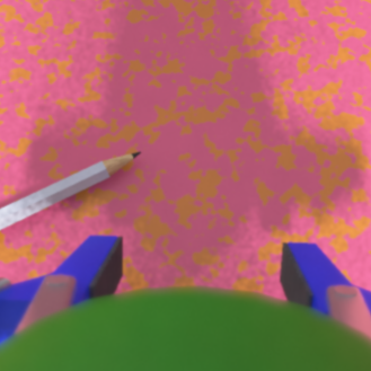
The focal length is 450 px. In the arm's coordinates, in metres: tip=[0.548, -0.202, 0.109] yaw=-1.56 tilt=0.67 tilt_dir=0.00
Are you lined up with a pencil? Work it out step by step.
Pencil: at (12, 213)
Spot straight below the gripper: (200, 279)
Error right in the image ≈ -0.066 m
Error up in the image ≈ 0.019 m
Image right, in the arm's axes = (cos(yaw), sin(yaw)) = (cos(-1.56), sin(-1.56)) = (0.011, -1.000)
Image up, in the arm's axes = (-sin(yaw), cos(yaw)) = (1.000, 0.011)
Move = error right × image right + error up × image up = -0.066 × (0.011, -1.000) + 0.019 × (1.000, 0.011) = (0.018, 0.066) m
Target = tip + move = (0.548, -0.202) + (0.018, 0.066) = (0.566, -0.136) m
Length of the move = √(0.018² + 0.066²) = 0.068 m
Lined up (within 0.02 m)? 0.068 ≥ 0.02, so no
